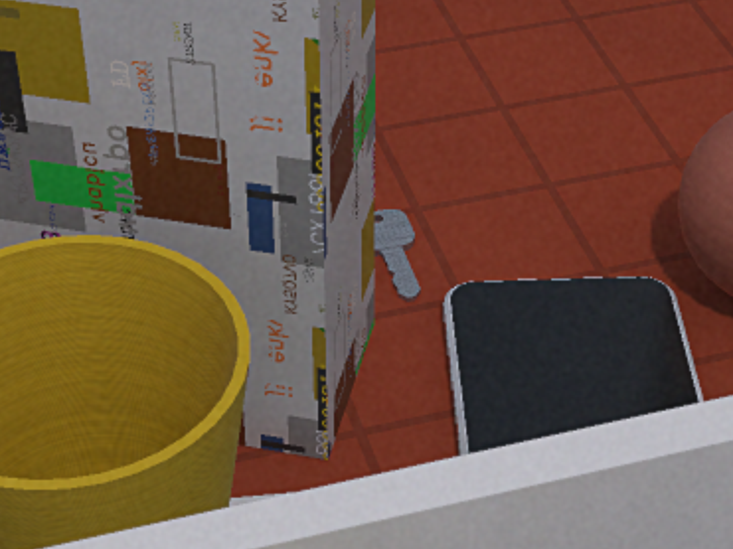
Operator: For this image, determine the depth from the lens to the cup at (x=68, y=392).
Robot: 47.1 centimetres
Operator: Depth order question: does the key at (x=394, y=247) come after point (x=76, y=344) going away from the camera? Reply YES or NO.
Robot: YES
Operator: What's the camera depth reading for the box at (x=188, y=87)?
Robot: 43.6 centimetres
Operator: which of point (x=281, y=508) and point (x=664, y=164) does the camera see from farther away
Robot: point (x=664, y=164)
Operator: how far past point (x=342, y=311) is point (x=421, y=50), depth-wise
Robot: 17.6 centimetres
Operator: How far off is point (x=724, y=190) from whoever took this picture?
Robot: 52.9 centimetres
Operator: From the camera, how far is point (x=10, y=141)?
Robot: 46.1 centimetres
